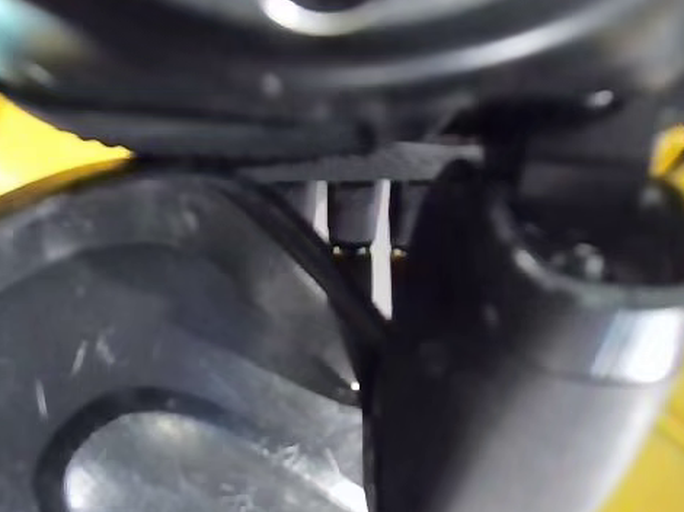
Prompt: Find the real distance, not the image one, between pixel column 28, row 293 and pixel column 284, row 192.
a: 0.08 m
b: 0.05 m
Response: b: 0.05 m

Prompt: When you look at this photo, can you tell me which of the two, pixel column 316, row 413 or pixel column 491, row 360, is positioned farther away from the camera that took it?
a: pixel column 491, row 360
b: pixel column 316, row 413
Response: b: pixel column 316, row 413

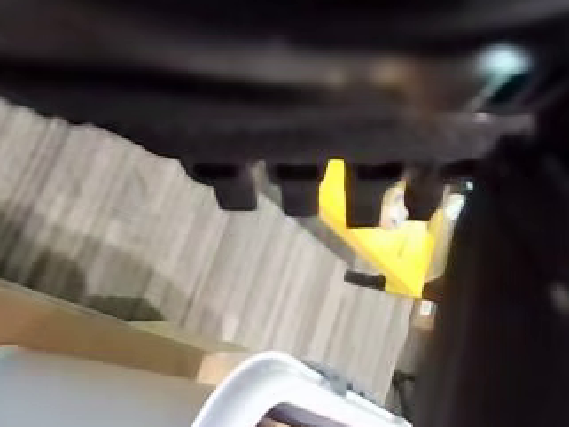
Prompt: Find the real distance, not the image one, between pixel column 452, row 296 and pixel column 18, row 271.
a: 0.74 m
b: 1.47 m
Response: a: 0.74 m

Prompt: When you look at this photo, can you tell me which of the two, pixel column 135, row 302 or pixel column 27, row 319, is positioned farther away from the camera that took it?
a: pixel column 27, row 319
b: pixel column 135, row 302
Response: b: pixel column 135, row 302

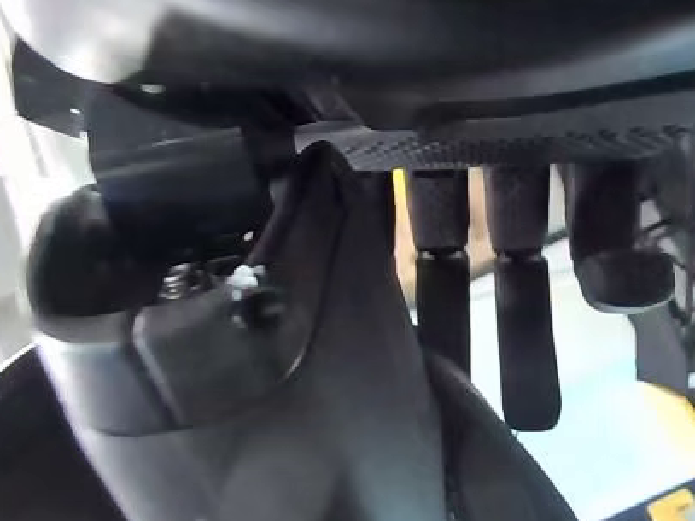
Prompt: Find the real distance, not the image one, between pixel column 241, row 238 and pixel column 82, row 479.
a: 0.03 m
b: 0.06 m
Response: b: 0.06 m

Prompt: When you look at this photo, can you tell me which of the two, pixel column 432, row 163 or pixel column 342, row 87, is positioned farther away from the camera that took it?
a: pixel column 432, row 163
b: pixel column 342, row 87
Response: a: pixel column 432, row 163

